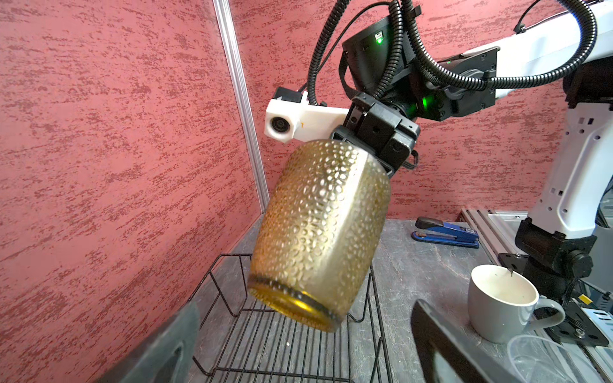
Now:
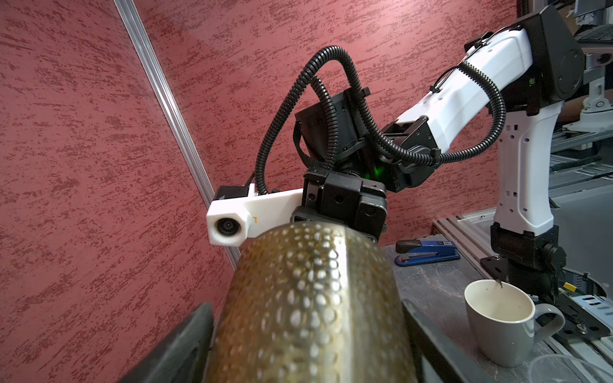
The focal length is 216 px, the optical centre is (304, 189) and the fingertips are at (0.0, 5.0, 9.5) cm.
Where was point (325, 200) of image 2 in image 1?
[364, 127]
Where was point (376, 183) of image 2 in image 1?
[412, 125]
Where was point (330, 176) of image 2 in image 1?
[375, 106]
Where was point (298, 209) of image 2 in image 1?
[339, 127]
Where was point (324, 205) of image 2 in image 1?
[362, 130]
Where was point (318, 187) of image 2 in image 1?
[361, 113]
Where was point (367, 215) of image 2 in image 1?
[393, 150]
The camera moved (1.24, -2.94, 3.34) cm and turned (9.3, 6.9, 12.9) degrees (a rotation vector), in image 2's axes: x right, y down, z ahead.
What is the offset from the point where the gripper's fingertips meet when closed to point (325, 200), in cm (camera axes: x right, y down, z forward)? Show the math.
Match in image 1: (364, 127)
Lens distortion: small, but non-square pixels can throw off triangulation
Depth ~ 16.5 cm
Right of the camera = (x - centre x) * depth / focal length = (325 - 304) * 16.5 / 216 = 1.6 cm
Down from the camera = (y - centre y) * depth / focal length = (200 - 189) * 16.5 / 216 = 0.8 cm
From the fingertips = (right, down, depth) - fingertips = (1.6, 0.8, 16.5) - (0.0, 5.0, 9.5) = (1.6, -4.2, 7.0) cm
Between the fingers? no
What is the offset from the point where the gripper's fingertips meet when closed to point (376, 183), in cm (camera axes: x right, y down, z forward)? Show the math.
Match in image 1: (412, 125)
Lens distortion: small, but non-square pixels can throw off triangulation
Depth ~ 16.3 cm
Right of the camera = (x - centre x) * depth / focal length = (376 - 304) * 16.3 / 216 = 5.4 cm
Down from the camera = (y - centre y) * depth / focal length = (183 - 189) * 16.3 / 216 = -0.5 cm
From the fingertips = (right, down, depth) - fingertips = (5.4, -0.5, 16.3) - (0.0, 5.0, 9.5) = (5.4, -5.5, 6.8) cm
Between the fingers? no
